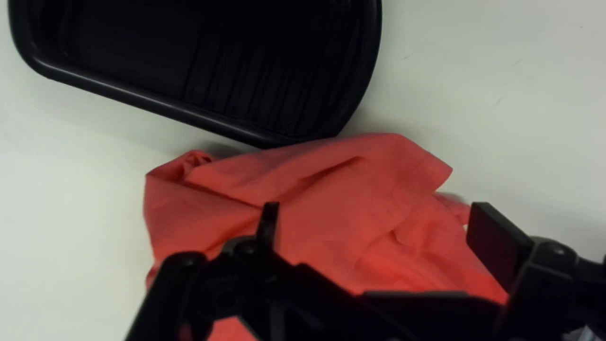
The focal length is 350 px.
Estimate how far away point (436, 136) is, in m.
0.29
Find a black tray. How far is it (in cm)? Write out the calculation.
Location: (249, 67)
Edge pixels: (40, 73), (371, 73)
Size in pixels = 371 - 40 = 331 px
True size: about 23.5 cm
Distance = focal length * true size / size in pixels = 350 * 23.5 / 331 = 24.8 cm
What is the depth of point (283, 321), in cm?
9.7
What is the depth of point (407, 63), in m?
0.28
